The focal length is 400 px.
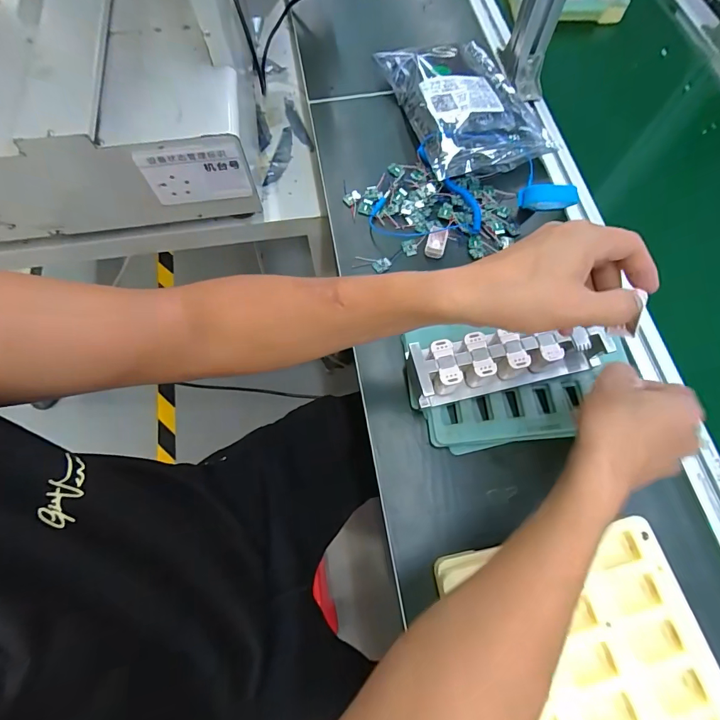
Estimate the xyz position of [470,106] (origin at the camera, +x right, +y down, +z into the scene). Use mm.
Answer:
(145, -331, 516)

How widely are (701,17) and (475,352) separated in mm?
785

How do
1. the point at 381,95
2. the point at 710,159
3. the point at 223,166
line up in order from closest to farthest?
1. the point at 223,166
2. the point at 381,95
3. the point at 710,159

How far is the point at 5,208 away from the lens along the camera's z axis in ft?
1.694

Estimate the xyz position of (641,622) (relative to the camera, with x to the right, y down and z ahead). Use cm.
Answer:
(21.6, 20.2, 30.1)

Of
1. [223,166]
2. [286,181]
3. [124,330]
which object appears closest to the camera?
[124,330]

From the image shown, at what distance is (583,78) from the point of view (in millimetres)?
731

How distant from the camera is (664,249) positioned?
0.886 meters

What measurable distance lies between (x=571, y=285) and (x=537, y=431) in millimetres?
190

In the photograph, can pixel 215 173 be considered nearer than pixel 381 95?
Yes

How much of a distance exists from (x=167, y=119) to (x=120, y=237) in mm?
198

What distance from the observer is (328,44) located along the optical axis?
728 millimetres

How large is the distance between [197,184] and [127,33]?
0.786ft

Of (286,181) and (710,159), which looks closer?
(286,181)

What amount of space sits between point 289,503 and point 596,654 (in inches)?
13.77

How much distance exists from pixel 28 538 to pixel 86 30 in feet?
2.494

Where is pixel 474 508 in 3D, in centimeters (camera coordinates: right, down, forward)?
(10.9, 14.2, 37.8)

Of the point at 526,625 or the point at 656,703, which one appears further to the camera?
the point at 656,703

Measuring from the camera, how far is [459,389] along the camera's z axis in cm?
39.1

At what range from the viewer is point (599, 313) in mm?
252

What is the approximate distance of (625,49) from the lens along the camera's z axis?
26.61 inches

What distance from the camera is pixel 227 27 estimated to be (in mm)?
632

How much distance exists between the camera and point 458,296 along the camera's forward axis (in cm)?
26.2
